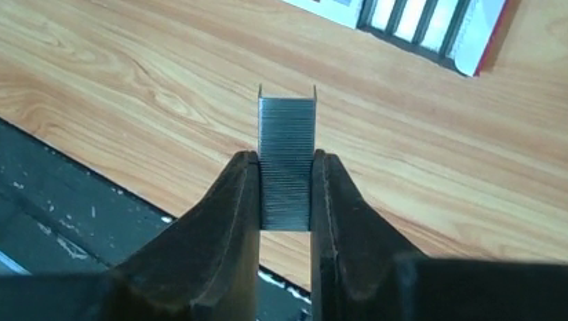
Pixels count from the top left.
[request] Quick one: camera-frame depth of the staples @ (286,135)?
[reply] Roughly 5.2 in.
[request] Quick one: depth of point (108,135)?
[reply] Roughly 15.4 in.
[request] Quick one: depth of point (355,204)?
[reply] Roughly 4.2 in.
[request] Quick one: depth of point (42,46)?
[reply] Roughly 15.8 in.
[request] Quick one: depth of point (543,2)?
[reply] Roughly 8.9 in.
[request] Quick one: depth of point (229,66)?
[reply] Roughly 12.6 in.
